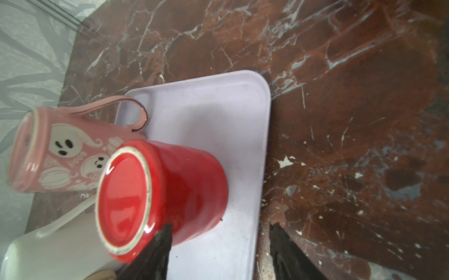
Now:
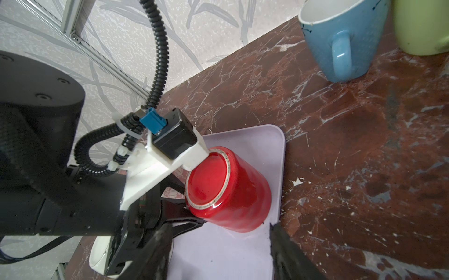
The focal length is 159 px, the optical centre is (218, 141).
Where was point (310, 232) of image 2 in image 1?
[299, 233]
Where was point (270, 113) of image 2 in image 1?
[248, 50]
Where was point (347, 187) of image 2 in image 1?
[357, 175]
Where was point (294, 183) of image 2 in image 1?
[280, 163]
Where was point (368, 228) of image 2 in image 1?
[380, 234]
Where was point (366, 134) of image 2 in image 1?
[398, 91]
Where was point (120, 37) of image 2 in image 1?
out of view
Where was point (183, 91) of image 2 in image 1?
[118, 10]
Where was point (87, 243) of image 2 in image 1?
[37, 222]
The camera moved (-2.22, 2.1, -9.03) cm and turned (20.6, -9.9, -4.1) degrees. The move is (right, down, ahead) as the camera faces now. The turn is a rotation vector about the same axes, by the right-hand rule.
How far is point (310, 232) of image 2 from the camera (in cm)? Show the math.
Match in image 1: (299, 233)
Lens distortion: small, but non-square pixels can throw off triangulation
Depth ≈ 17.4 cm
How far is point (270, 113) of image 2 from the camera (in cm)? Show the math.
Match in image 1: (248, 50)
Lens distortion: small, but non-square pixels can throw off triangulation
Depth ≈ 29.0 cm
